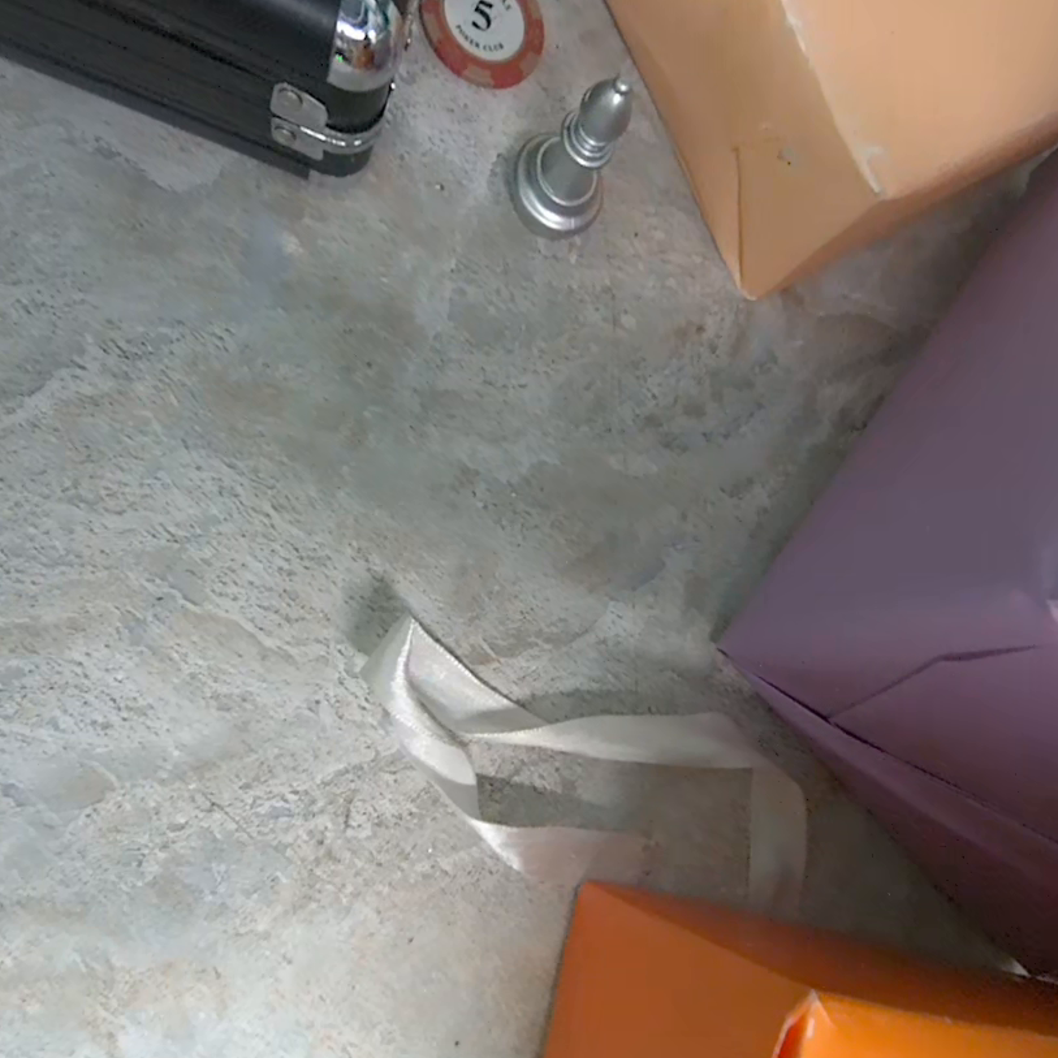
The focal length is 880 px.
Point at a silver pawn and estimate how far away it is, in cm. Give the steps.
Location: (560, 162)
Opposite edges: (538, 234), (590, 88)
Span in the image = sqrt((590 - 538)^2 + (234 - 88)^2) = 155 px
Real span ≈ 4.2 cm
Distance from the camera = focal length * real span / span in the image = 880 * 4.2 / 155 = 23.8 cm
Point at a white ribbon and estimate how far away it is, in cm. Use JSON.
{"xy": [448, 709], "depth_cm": 24.9}
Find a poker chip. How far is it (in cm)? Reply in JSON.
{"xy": [482, 21], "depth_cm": 27.0}
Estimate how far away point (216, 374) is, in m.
0.236
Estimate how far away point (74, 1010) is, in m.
0.211
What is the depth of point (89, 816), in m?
0.215
